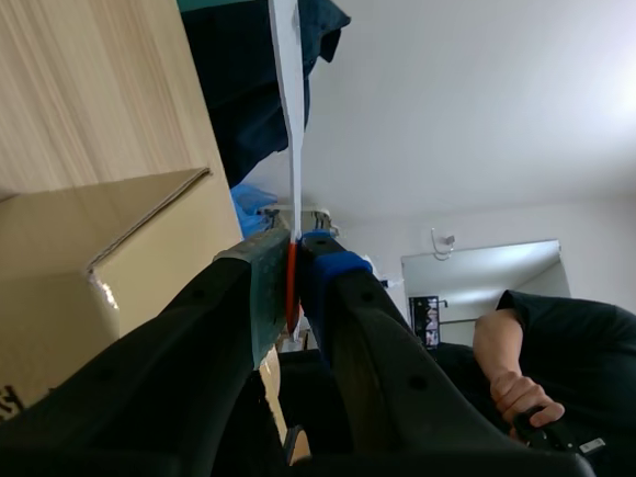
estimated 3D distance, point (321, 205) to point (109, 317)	2.1 metres.
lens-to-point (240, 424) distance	0.2 metres.
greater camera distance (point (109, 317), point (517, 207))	Point (517, 207).
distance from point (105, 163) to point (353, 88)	1.2 metres.
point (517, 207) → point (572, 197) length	0.3 metres.
